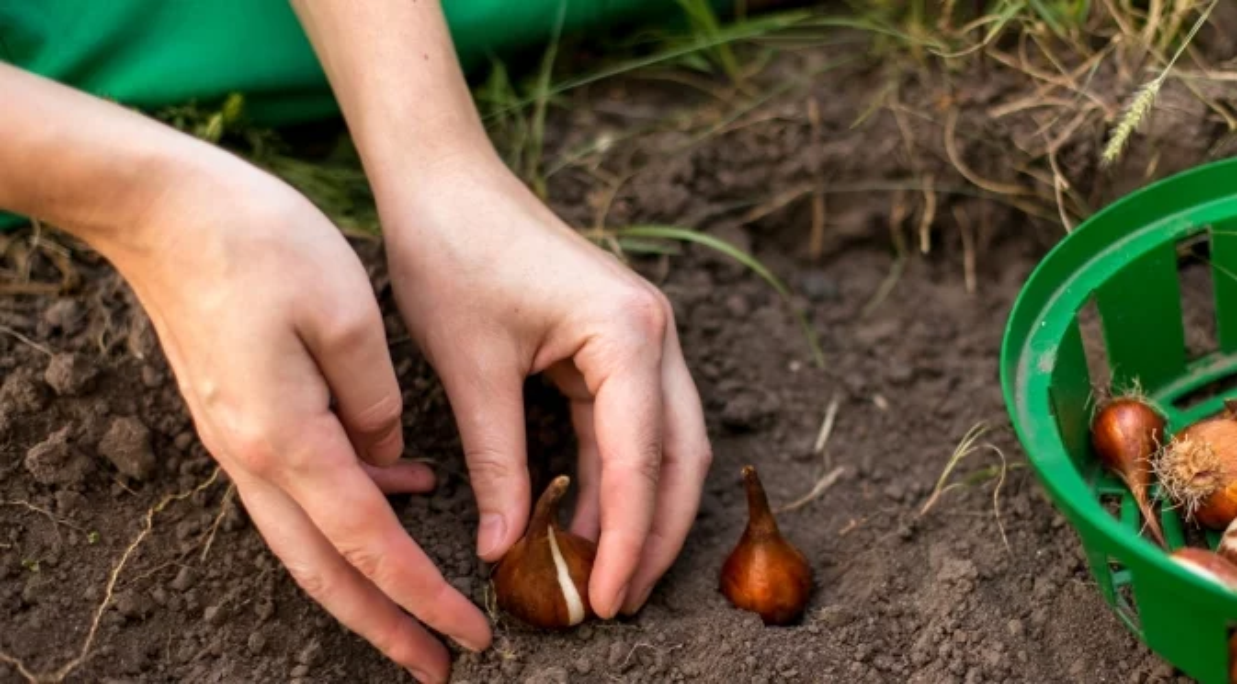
camera depth of the wheat-like seed head near (1131,120) ... 79.4 cm
more distant: pixel (890,249) or pixel (644,412) ... pixel (890,249)
depth reading for pixel (443,225) ... 80.1 cm
estimated depth of pixel (965,164) ... 96.5 cm
